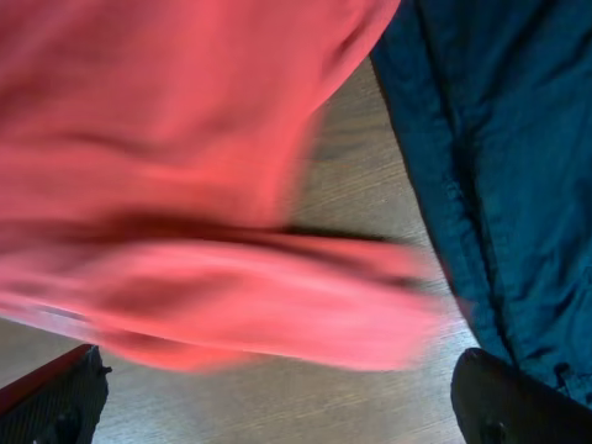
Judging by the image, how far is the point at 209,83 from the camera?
0.889 ft

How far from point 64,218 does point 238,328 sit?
156mm

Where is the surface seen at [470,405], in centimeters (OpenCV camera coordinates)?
(3.8, 4.0, 9.0)

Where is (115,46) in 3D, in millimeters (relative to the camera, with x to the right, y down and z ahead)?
(-124, -121, 268)

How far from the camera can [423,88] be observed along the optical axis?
26.3cm

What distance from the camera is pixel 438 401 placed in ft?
1.01

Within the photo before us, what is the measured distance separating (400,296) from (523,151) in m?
0.12

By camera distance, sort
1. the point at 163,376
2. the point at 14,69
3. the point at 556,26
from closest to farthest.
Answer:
1. the point at 556,26
2. the point at 14,69
3. the point at 163,376

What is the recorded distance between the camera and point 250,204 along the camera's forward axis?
0.951 ft

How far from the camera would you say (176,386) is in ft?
1.05

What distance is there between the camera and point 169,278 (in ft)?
0.97

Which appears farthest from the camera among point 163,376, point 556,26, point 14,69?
point 163,376

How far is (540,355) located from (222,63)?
292 millimetres

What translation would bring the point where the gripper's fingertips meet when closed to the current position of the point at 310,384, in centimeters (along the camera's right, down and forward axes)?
(1.5, 9.2, 21.7)

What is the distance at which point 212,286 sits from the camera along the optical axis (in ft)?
0.97

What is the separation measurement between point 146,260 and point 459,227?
0.23 metres

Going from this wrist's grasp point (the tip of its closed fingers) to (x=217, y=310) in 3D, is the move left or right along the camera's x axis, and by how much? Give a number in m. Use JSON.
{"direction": "left", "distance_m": 0.055}

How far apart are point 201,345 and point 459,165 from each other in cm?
22.9

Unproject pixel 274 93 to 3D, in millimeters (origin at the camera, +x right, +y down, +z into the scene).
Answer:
(-15, -87, 271)

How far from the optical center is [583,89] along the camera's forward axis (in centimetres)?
25.1

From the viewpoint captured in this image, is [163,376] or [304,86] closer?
[304,86]

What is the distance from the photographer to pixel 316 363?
1.011 ft

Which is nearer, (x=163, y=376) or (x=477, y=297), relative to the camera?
(x=477, y=297)

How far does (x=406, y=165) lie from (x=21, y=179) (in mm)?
282

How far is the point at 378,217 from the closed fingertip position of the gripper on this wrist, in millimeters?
204

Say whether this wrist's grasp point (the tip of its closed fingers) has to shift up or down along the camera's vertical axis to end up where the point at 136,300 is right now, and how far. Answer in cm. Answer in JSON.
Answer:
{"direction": "down", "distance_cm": 2.5}
